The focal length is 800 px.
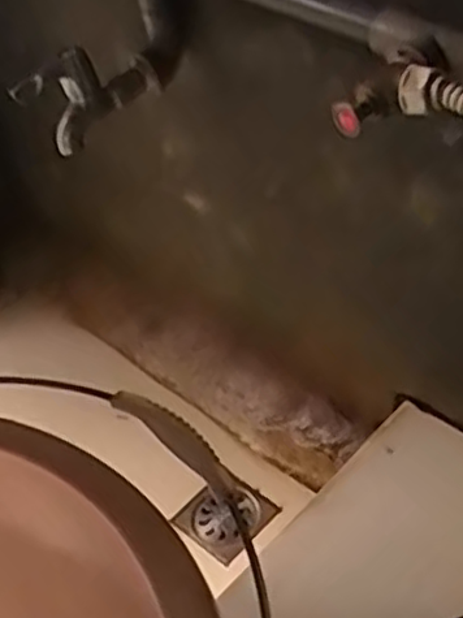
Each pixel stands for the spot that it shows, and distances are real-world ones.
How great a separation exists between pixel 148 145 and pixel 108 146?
0.234 ft

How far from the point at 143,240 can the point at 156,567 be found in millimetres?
703

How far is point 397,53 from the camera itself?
0.499 metres

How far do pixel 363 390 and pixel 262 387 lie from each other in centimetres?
15.9

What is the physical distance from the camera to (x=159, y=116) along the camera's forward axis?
2.806 feet

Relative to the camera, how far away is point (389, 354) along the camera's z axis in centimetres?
78.8

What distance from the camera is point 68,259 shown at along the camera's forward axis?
44.88 inches

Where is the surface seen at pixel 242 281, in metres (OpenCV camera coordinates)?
(0.016, -0.027, 0.910)

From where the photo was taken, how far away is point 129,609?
21.04 inches

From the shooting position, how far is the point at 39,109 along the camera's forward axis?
100.7cm

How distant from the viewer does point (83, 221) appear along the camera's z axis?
1.072 meters

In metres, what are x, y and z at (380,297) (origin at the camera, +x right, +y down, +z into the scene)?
(0.142, -0.009, 0.751)

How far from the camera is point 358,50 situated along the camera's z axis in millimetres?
578

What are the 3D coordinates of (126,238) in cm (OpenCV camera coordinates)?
(-12.2, -7.9, 102.5)

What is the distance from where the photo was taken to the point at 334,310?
818 millimetres
